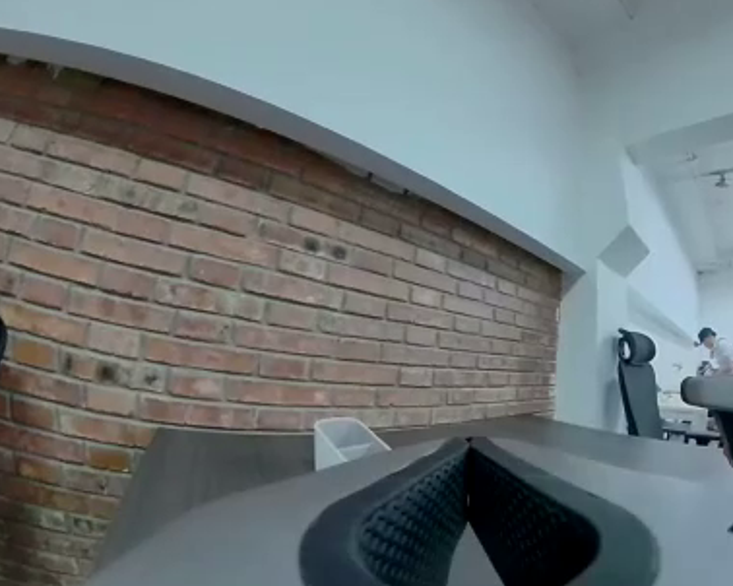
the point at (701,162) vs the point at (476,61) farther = the point at (701,162)
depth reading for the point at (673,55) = 743 millimetres
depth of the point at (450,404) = 868 millimetres
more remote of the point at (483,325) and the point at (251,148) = the point at (483,325)
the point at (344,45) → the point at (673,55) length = 1841 millimetres
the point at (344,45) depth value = 656 millimetres
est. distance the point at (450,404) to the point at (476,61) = 1245 millimetres
